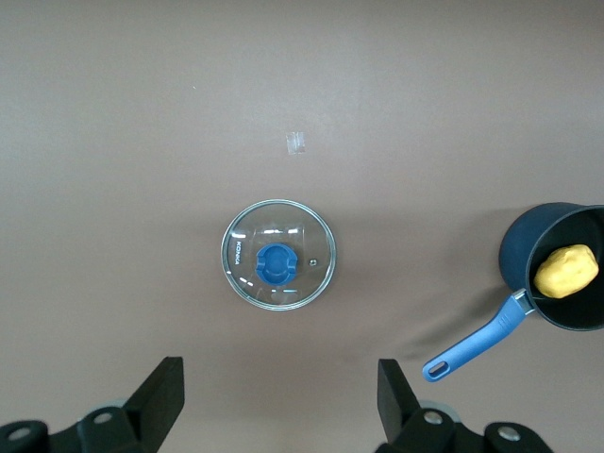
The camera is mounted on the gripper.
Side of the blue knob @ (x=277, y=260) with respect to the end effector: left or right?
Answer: I'd say left.
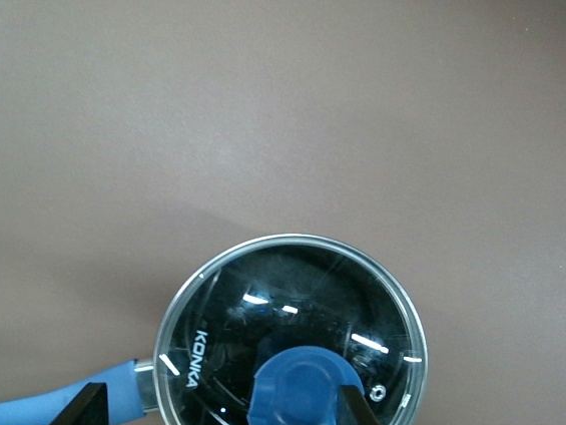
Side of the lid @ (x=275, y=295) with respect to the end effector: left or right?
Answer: I'd say right.
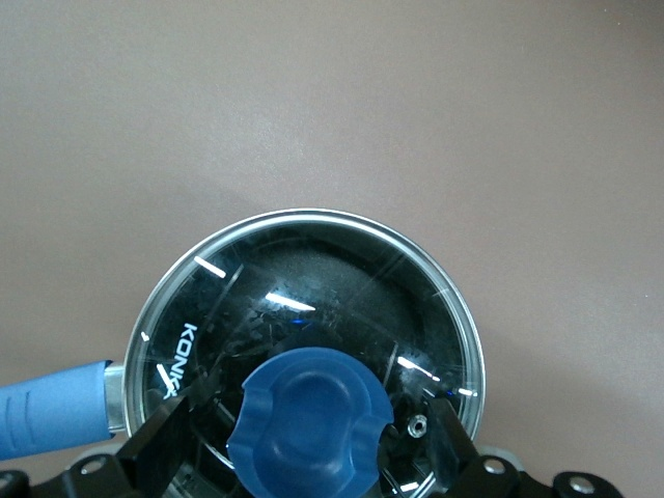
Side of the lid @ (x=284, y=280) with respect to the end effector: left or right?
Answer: I'd say left.
